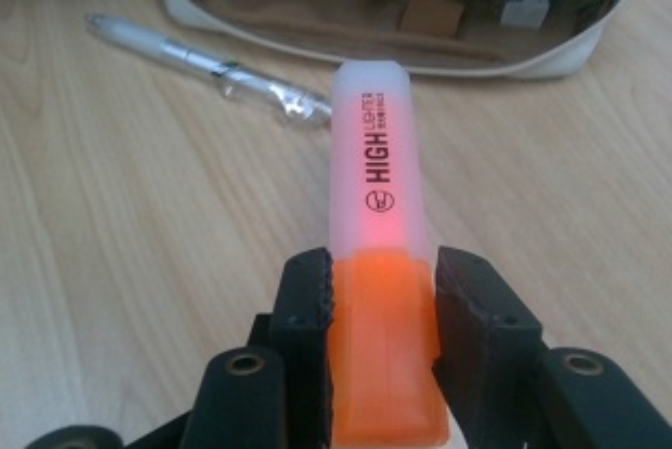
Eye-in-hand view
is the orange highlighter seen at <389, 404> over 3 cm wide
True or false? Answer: false
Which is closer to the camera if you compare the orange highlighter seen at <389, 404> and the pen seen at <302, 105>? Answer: The orange highlighter is nearer.
